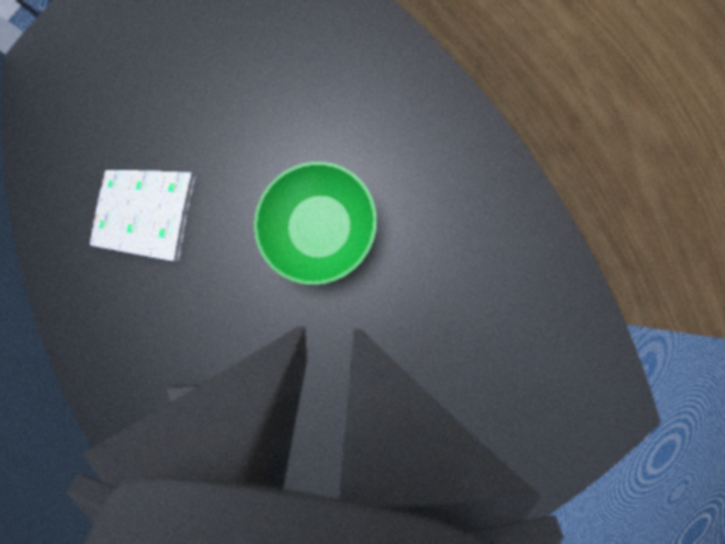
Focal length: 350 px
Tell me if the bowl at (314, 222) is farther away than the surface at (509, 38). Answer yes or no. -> No.
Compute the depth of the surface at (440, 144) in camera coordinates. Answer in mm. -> 411 millimetres.
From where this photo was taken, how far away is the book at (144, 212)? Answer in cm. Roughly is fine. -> 42 centimetres.
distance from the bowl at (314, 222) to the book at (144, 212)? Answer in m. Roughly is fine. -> 0.25 metres.
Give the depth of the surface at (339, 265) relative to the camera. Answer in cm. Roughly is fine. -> 39 centimetres.
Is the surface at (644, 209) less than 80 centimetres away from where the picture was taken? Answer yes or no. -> Yes.
